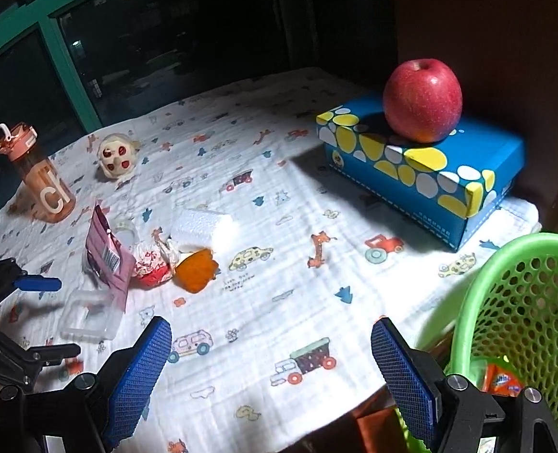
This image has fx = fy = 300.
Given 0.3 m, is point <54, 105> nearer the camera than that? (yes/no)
No.

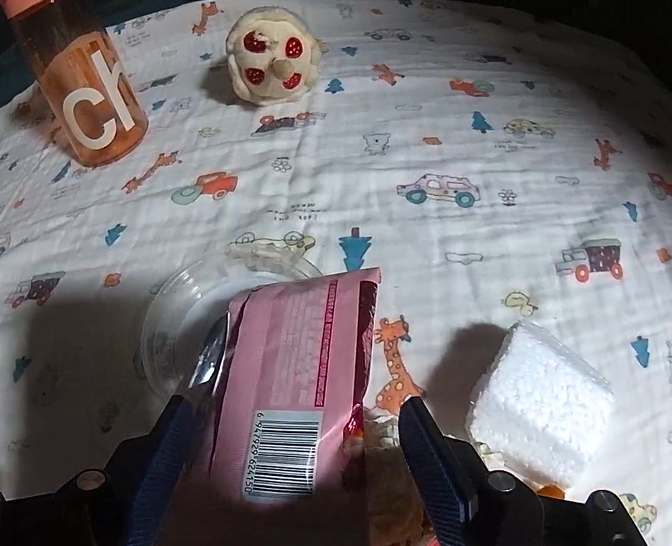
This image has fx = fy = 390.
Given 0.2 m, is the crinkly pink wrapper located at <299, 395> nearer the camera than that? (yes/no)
Yes.

